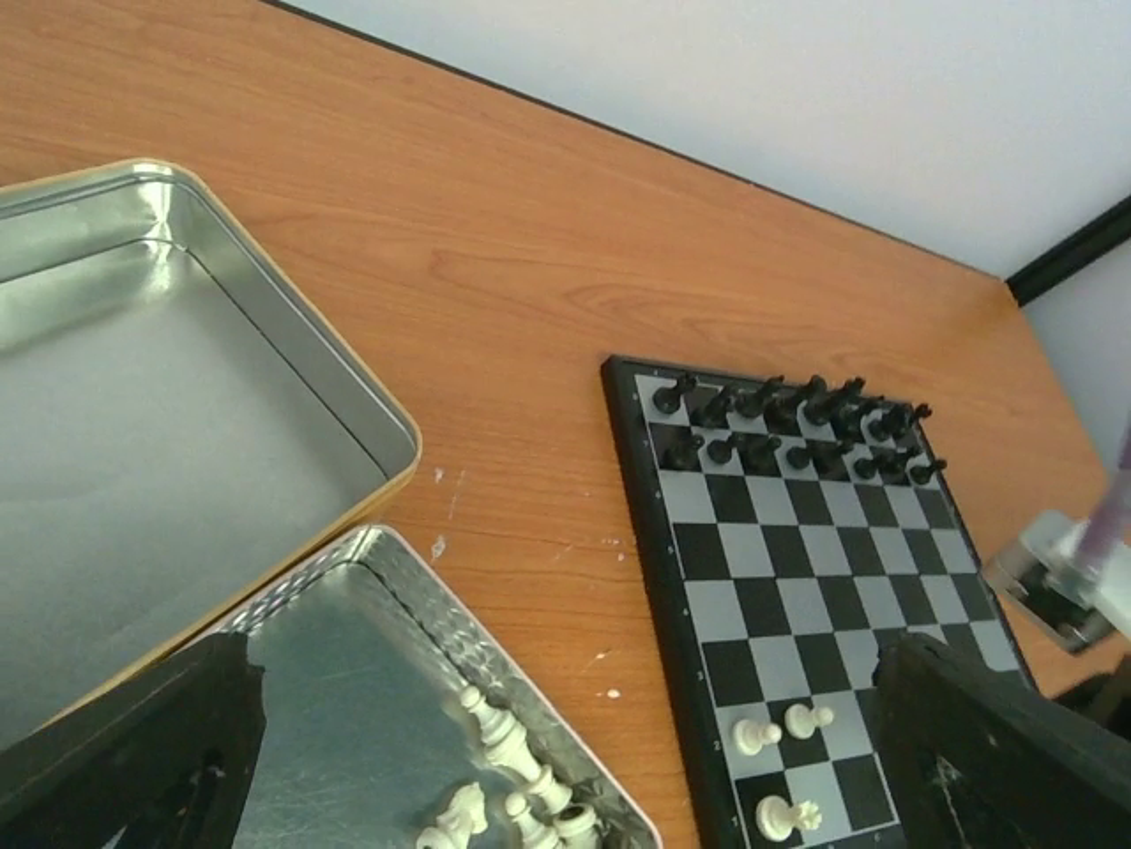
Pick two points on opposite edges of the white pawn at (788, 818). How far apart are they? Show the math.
True span ≈ 2.9 cm
Endpoints: (757, 818), (820, 818)
Span in pixels = 820 - 757 = 63 px
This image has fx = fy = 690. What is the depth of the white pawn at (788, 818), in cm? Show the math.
Depth = focal length · true span / span in pixels = 690 · 2.9 / 63 = 31.8 cm
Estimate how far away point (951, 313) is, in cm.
69.2
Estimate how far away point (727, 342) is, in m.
0.505
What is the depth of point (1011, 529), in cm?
55.1
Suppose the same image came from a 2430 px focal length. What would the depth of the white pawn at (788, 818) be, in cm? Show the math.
Depth = focal length · true span / span in pixels = 2430 · 2.9 / 63 = 111.9 cm
